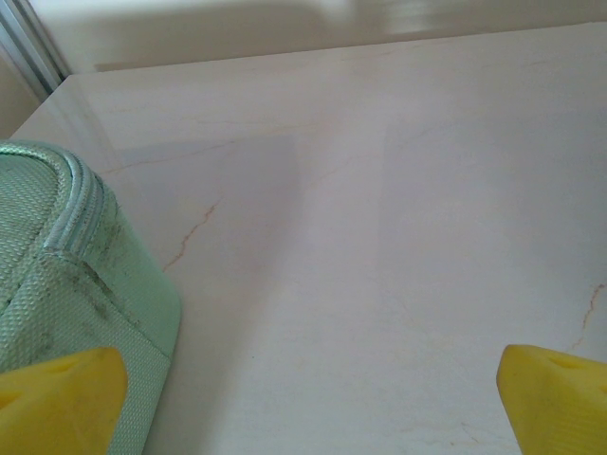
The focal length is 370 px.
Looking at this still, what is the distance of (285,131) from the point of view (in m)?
0.29

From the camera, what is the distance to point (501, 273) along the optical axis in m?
0.19

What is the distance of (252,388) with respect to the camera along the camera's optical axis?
161 millimetres

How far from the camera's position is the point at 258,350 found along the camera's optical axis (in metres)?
0.17

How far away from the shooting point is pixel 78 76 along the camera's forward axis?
0.41m

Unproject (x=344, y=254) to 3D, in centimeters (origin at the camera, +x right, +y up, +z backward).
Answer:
(2.2, -1.6, -20.5)

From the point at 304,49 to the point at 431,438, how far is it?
1.320 ft

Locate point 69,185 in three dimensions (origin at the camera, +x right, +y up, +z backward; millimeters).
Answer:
(-80, 14, -126)

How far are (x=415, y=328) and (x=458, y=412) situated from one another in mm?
38

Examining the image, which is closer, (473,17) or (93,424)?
(93,424)

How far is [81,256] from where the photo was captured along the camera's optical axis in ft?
0.39

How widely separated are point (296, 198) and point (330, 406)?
12.8 centimetres

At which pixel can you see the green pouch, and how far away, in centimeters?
(56, 276), 10.9 centimeters

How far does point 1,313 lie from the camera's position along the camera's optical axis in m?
0.10

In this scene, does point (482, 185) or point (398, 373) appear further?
point (482, 185)

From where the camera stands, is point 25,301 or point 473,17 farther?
point 473,17

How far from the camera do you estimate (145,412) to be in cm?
14.7

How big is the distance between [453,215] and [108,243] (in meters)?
0.18
